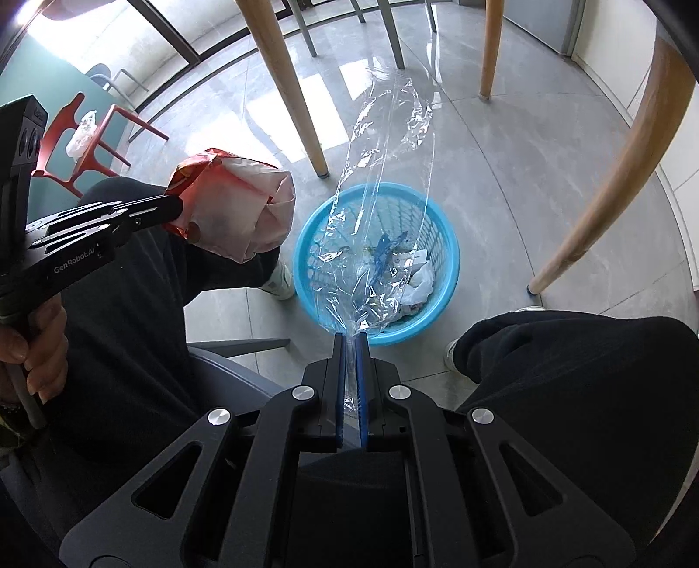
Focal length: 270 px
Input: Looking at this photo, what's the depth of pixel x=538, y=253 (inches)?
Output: 22.5 in, roughly.
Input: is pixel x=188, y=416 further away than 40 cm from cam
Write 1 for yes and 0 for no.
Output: 0
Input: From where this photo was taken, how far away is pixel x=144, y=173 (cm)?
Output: Roughly 113.3 cm.
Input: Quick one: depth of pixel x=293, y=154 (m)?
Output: The depth is 0.830 m.
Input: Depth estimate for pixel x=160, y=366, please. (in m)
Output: Estimated at 0.184 m.
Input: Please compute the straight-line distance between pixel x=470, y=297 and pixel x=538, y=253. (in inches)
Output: Close to 9.1 in.
